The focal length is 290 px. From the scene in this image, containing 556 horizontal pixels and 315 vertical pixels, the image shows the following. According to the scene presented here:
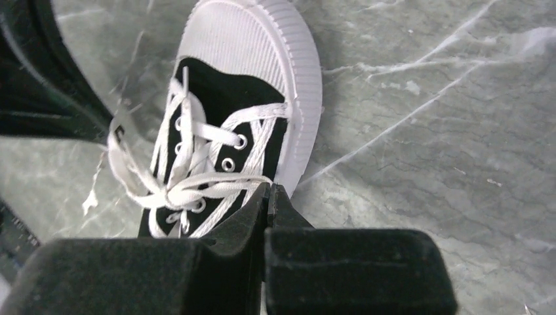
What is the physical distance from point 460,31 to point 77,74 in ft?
0.786

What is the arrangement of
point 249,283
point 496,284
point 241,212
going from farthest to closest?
point 496,284
point 241,212
point 249,283

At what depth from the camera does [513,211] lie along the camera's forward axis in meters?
0.151

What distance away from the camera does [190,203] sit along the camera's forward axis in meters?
0.160

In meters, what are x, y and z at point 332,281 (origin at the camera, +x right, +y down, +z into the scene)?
(0.005, 0.014, 0.031)

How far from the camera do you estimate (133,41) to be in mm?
235

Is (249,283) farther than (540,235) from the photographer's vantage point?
No

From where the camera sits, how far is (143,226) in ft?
0.586

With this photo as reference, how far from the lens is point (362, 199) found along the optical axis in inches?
7.20

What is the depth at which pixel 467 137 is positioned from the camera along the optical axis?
15.3 cm

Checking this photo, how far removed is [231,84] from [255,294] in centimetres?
11.6

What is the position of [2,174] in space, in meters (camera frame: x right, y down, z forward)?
(-0.367, 0.024, 0.369)

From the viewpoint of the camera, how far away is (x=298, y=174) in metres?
0.175

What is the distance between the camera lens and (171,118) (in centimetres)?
17.1

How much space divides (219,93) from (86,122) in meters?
0.119

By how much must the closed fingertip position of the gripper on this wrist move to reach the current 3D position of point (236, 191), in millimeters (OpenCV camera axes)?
(-20, 1, 8)

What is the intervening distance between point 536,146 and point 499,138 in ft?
0.051

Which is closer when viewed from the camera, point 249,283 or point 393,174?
point 249,283

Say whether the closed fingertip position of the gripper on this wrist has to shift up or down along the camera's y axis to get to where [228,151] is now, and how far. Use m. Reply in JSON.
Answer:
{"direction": "up", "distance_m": 0.021}

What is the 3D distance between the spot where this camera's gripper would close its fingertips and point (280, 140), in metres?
0.028

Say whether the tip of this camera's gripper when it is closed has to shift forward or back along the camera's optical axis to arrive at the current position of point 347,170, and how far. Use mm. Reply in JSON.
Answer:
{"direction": "forward", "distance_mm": 34}

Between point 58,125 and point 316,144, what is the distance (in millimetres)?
186

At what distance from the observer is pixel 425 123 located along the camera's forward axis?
16.0 cm

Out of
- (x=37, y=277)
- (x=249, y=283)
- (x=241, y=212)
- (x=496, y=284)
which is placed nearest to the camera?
(x=37, y=277)

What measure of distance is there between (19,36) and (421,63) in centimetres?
21.6

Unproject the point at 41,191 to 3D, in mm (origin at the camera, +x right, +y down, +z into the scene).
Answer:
(-291, 43, 339)

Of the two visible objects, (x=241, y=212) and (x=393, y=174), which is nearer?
(x=241, y=212)
